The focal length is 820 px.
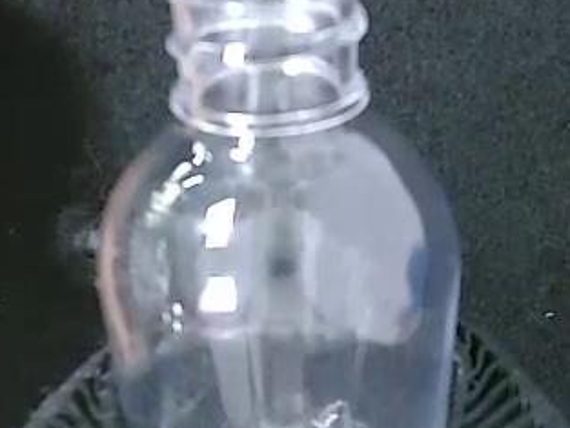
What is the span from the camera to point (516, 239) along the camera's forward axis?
0.182 meters

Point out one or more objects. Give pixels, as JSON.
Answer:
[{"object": "clear bottle", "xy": [279, 224]}]

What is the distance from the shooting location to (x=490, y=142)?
18.6 centimetres

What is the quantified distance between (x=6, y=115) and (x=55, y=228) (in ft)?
0.097

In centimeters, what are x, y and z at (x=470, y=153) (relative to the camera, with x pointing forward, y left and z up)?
(18.6, -4.2, 1.4)

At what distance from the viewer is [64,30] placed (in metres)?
0.201

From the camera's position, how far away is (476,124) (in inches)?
7.37

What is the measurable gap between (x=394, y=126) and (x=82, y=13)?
0.079 meters

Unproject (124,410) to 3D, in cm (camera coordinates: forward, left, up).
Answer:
(12.9, 2.5, -3.1)

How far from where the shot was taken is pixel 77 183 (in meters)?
0.193

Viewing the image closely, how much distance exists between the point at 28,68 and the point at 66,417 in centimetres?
10.4

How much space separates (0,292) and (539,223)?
12.2 centimetres

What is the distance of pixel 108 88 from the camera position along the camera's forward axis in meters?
0.197

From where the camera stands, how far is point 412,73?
19.1 centimetres

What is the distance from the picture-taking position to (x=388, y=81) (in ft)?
0.626
